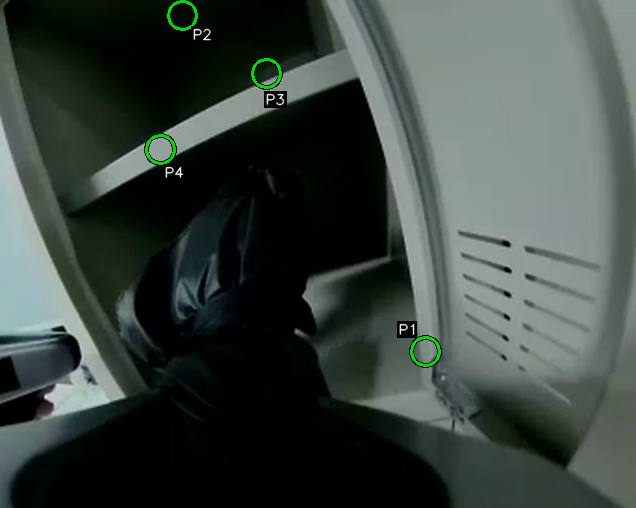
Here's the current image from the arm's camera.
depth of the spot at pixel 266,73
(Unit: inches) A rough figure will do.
18 in.
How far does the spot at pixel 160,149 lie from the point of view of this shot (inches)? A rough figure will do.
7 in.
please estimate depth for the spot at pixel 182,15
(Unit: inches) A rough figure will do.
12 in.
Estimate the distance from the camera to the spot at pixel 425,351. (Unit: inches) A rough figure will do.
6 in.
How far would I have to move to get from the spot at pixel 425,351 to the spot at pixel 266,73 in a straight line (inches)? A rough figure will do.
20 in.
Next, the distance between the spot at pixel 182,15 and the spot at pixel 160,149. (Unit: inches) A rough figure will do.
13 in.
